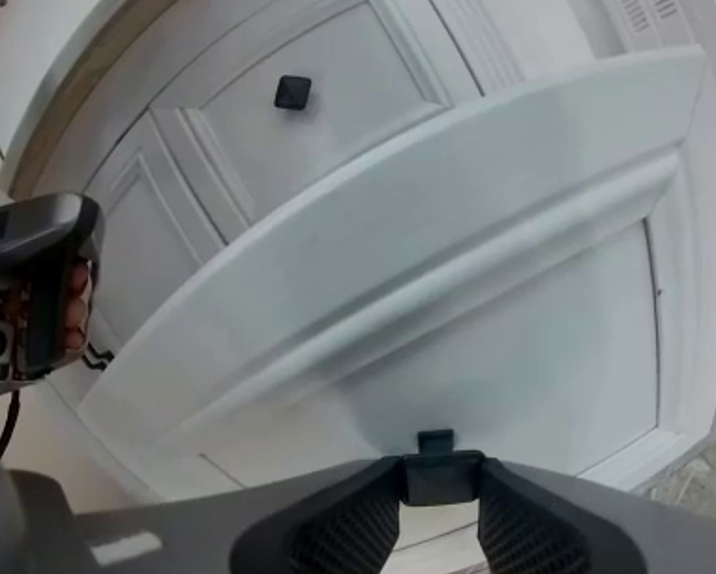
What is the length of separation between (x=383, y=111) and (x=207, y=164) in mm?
182

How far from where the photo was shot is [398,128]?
0.25 metres

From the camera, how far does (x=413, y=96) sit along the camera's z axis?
0.24 m

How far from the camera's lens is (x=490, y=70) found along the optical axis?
22.0cm

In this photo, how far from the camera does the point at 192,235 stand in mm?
305

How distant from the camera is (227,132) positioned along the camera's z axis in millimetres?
274

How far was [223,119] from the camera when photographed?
0.27 metres

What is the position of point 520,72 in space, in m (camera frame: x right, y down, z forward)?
(0.141, -0.219, 0.215)

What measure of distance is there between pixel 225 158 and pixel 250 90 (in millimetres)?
69

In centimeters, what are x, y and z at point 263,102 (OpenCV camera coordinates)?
(-10.0, -17.8, 26.3)

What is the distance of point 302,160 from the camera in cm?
27.5

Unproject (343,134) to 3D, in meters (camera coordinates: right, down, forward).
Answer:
(-0.019, -0.145, 0.264)

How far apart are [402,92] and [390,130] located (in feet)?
0.13

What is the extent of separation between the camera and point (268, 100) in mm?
262

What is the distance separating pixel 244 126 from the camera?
27.1 cm
